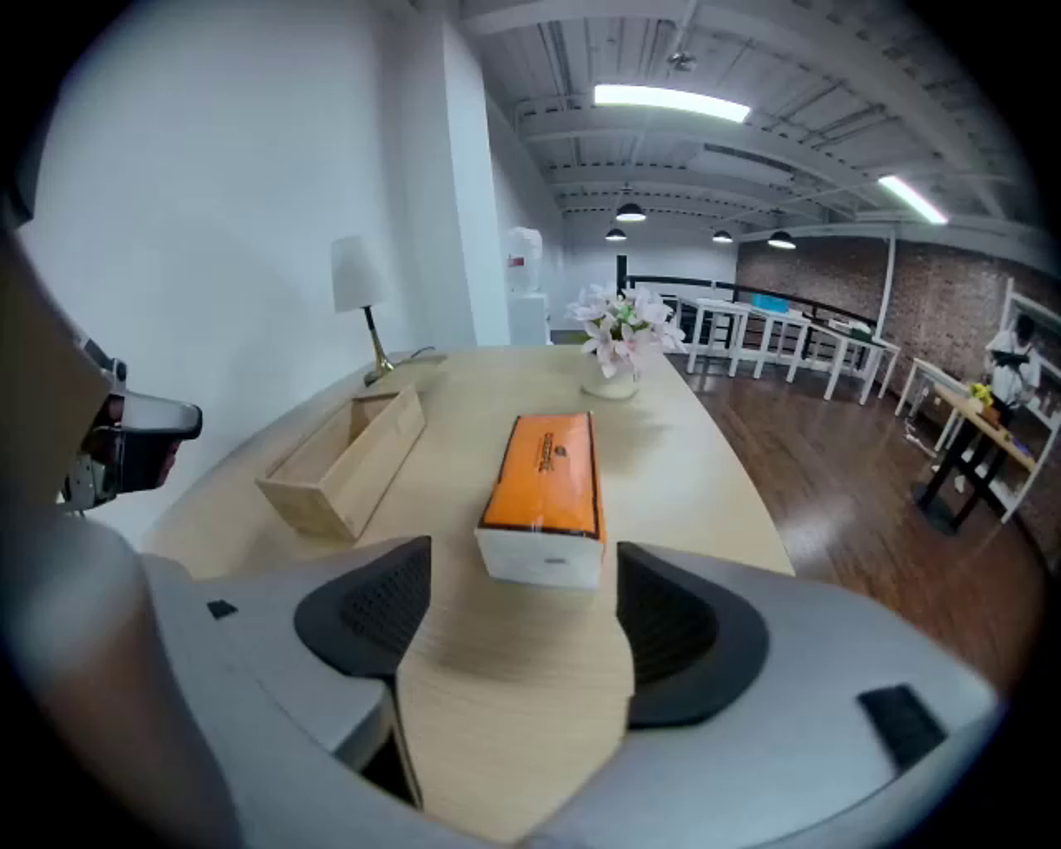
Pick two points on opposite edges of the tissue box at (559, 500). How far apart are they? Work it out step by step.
True span ≈ 8.1 cm
Edge pixels: (488, 500), (600, 500)
Apparent span = 600 - 488 = 112 px
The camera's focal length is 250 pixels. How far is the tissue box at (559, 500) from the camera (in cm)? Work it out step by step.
Depth = focal length × true span / apparent span = 250 × 8.1 / 112 = 18.1 cm
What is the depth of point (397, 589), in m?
0.063
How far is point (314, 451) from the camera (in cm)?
28.2
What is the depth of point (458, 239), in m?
0.925
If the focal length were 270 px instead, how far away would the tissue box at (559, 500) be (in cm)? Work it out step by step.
Depth = focal length × true span / apparent span = 270 × 8.1 / 112 = 19.5 cm
